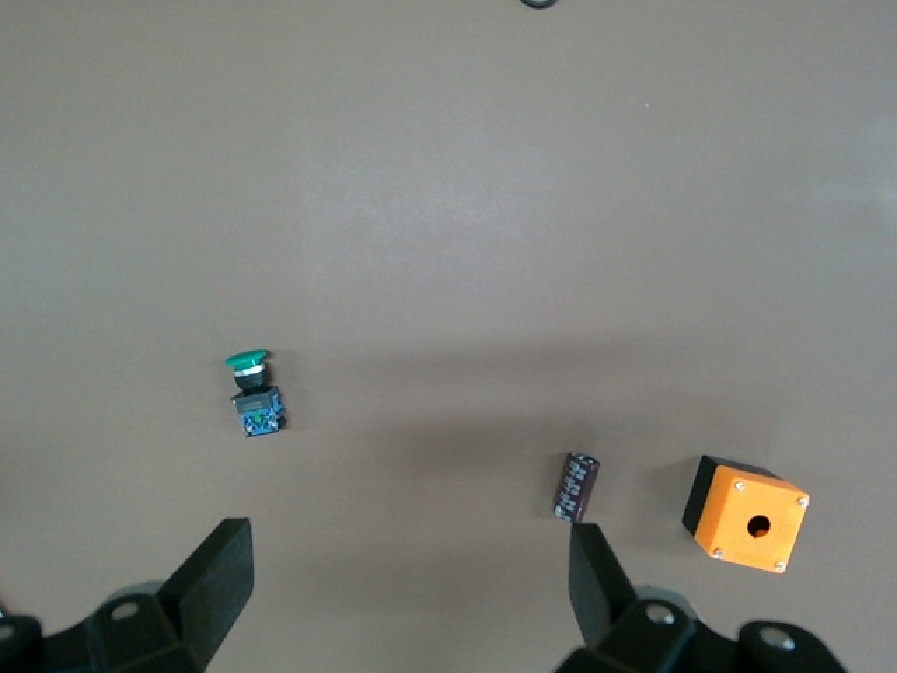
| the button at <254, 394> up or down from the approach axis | down |
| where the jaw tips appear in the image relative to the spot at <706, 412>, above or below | below |
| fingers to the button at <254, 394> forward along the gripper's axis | 33.9 centimetres |
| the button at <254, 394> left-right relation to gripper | left |
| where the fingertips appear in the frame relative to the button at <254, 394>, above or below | below |
